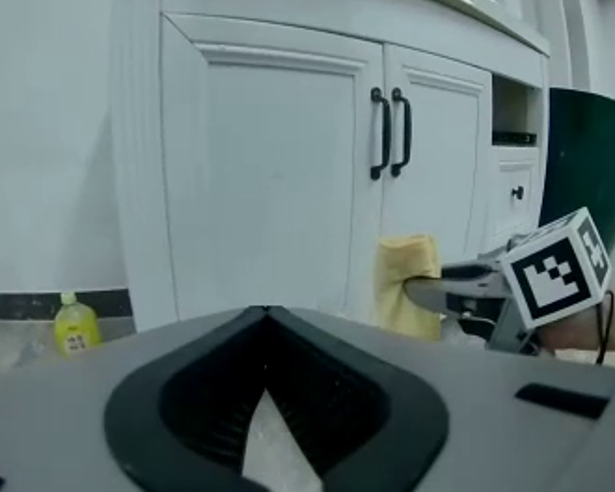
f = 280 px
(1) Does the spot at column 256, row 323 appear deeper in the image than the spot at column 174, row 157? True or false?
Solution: False
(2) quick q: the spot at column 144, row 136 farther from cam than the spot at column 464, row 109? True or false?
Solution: False
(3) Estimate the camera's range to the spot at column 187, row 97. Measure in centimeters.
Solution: 23.7
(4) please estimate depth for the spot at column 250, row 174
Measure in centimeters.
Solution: 30.3
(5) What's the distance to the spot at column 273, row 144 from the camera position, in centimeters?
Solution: 30.2
